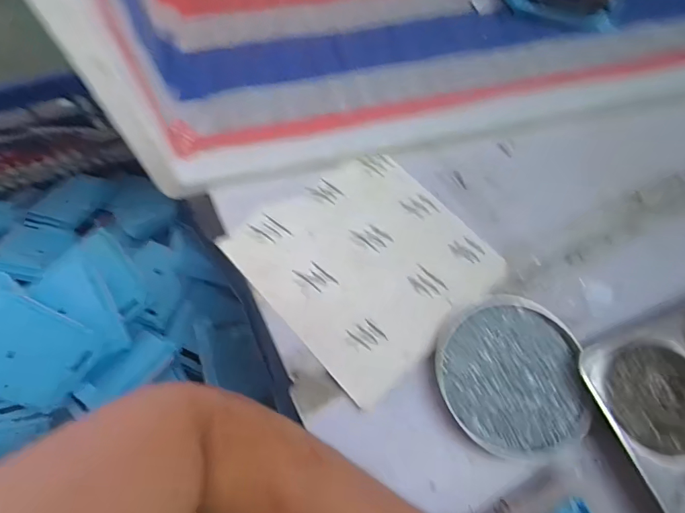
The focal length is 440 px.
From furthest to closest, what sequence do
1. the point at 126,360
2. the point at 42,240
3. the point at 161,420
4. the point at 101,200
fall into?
the point at 101,200
the point at 42,240
the point at 126,360
the point at 161,420

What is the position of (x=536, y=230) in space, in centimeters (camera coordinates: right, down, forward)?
(21.0, -2.8, 46.3)

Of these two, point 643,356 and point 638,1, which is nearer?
point 643,356

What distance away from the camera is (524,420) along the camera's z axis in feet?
1.237

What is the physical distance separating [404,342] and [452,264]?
100mm

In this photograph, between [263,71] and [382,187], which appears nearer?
[382,187]

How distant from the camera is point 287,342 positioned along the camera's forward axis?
16.02 inches

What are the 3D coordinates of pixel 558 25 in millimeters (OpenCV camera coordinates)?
(279, -298, 551)

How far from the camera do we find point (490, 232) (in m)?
0.468

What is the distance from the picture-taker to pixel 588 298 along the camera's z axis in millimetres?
451

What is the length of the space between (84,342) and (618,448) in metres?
0.707

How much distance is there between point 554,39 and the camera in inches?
21.79

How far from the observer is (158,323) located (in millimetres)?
777

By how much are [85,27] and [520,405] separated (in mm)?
450

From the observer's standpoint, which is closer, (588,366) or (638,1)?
(588,366)

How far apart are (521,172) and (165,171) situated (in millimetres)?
383

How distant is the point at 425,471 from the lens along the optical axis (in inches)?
14.57

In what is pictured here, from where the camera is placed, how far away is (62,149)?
104.1cm

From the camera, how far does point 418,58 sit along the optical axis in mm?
523

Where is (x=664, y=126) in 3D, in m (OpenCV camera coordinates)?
(0.389, -0.157, 0.512)

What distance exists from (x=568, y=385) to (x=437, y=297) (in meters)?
0.137

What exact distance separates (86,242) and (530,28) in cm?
76.8

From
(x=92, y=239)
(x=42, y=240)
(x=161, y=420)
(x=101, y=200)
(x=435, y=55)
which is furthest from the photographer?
(x=101, y=200)
